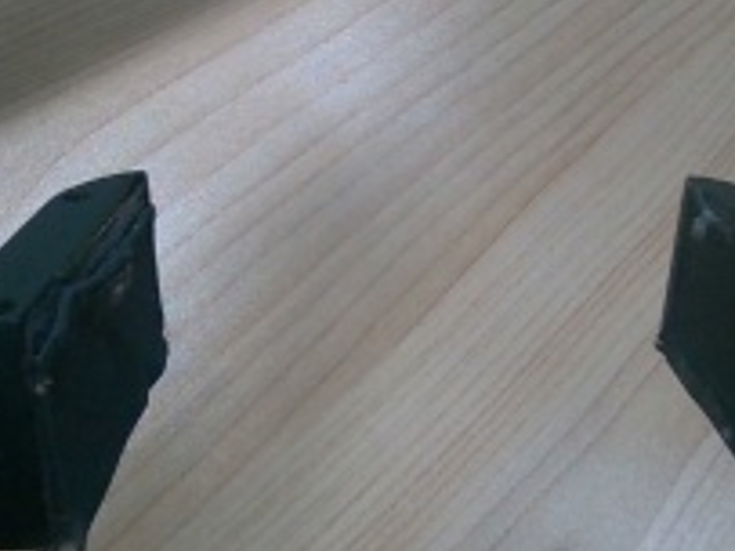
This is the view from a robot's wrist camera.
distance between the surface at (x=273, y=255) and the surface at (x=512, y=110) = 7.7 cm
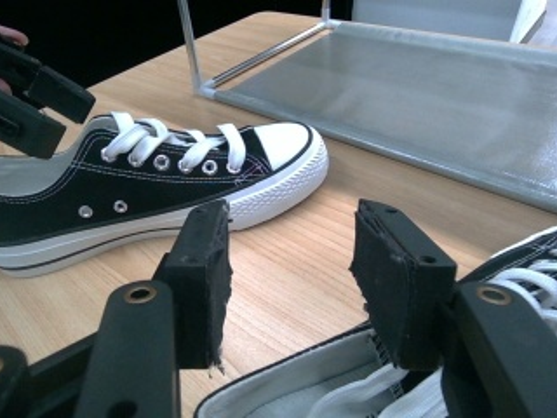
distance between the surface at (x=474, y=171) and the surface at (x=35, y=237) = 31.4 cm
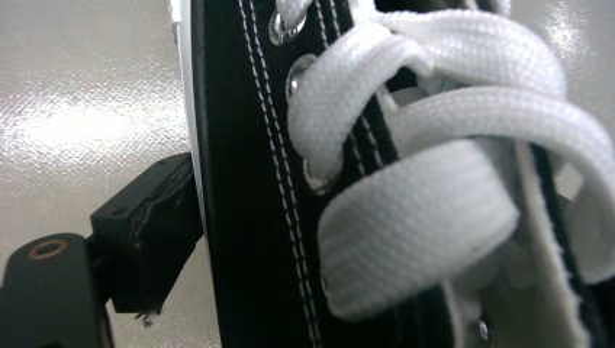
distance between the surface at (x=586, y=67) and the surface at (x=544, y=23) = 6.7 cm
